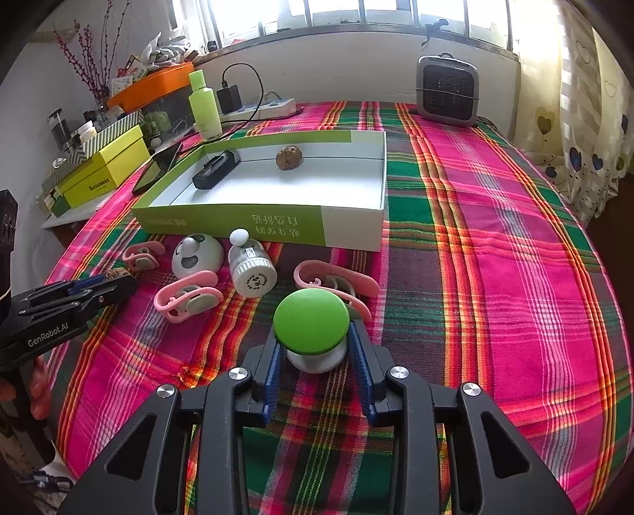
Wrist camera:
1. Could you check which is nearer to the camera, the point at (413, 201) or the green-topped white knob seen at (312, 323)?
the green-topped white knob seen at (312, 323)
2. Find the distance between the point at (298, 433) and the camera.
around 9.7 centimetres
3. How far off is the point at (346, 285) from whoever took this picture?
around 13.7 centimetres
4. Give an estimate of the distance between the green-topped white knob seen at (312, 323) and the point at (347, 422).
around 5.2 centimetres
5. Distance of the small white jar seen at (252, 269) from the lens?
around 13.6 centimetres
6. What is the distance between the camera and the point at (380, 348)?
around 9.1 centimetres
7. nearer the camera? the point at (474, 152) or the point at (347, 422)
the point at (347, 422)
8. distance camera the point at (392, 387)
around 7.2 centimetres
